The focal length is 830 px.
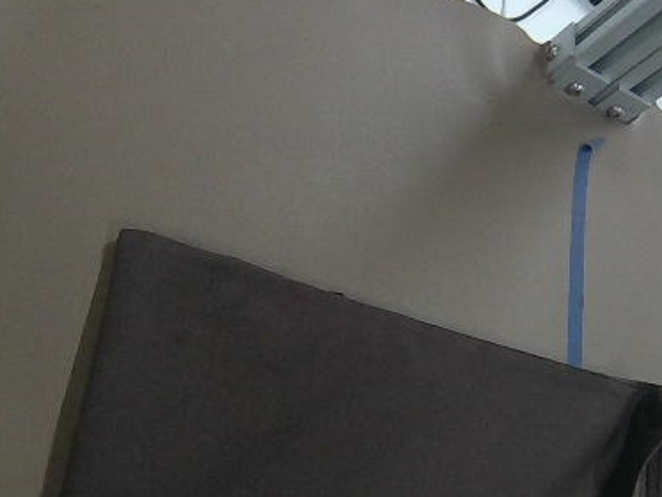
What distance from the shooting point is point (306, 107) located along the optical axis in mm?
410

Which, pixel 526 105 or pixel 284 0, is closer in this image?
pixel 284 0

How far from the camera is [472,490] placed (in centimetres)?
36.7

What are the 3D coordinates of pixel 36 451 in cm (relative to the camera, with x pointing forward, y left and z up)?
(29.0, 10.4, -7.2)

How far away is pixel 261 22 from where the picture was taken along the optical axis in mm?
417

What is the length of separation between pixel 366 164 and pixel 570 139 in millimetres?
150

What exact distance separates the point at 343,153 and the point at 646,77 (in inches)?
7.71

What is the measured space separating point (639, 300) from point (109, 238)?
301 millimetres

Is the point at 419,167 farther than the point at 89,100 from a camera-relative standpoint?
Yes

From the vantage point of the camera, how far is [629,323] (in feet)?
1.506

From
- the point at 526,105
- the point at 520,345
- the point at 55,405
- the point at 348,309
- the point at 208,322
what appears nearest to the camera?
the point at 55,405

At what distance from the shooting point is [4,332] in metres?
0.301

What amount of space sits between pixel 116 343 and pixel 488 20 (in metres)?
0.304

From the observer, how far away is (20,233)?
31.9cm

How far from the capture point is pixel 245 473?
320 millimetres

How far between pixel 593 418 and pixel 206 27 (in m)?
0.273

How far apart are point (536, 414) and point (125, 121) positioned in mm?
237

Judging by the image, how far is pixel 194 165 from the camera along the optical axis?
36.7cm

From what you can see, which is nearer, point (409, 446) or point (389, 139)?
point (409, 446)

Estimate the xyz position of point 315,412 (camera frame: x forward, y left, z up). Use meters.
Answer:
(0.345, 0.007, -0.069)

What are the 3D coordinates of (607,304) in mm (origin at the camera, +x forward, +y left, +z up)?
(457, -154, -31)

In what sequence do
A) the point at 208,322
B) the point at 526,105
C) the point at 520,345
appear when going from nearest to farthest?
the point at 208,322 < the point at 520,345 < the point at 526,105

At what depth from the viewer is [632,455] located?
421 mm
